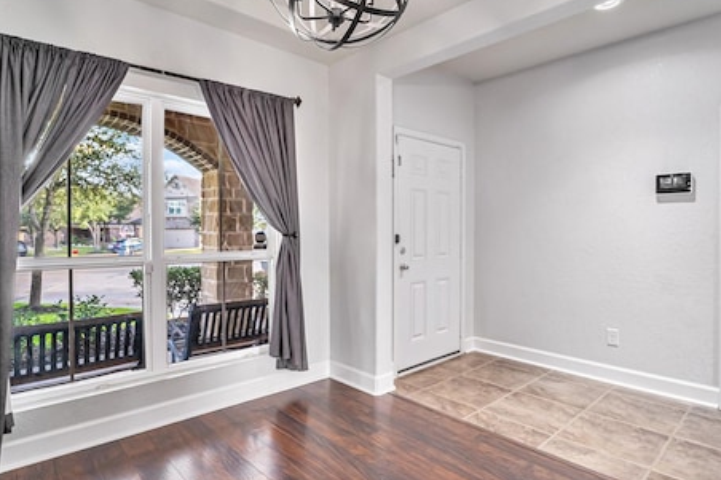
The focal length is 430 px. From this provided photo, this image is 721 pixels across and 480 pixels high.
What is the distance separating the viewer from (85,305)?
2.68 meters

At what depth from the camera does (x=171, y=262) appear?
9.68 feet

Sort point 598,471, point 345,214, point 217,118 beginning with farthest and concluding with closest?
point 345,214, point 217,118, point 598,471

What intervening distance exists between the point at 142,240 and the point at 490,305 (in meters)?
3.22

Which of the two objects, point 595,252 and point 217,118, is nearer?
point 217,118

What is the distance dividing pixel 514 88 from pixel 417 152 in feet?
3.98

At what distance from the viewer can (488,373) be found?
3822 mm

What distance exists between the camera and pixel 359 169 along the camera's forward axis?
3488 millimetres

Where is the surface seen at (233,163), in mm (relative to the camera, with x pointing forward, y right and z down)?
(3065, -888, -539)

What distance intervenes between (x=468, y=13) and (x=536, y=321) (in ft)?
8.97

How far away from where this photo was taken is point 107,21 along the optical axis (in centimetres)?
263

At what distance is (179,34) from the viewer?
9.52 ft

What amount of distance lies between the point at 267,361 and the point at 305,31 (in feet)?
8.02

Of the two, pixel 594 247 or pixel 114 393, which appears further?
pixel 594 247

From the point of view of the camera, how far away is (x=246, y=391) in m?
3.25

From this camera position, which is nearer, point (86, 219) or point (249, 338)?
point (86, 219)

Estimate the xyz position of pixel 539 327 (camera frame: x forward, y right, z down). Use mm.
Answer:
(4018, 1671, 813)

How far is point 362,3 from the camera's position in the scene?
1481 mm

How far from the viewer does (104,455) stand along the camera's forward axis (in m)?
2.49

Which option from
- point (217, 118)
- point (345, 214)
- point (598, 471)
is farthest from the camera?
point (345, 214)

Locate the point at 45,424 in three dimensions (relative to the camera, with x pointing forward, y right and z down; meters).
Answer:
(2.44, -1.74, 1.02)

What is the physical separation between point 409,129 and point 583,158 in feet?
4.99

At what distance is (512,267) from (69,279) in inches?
142
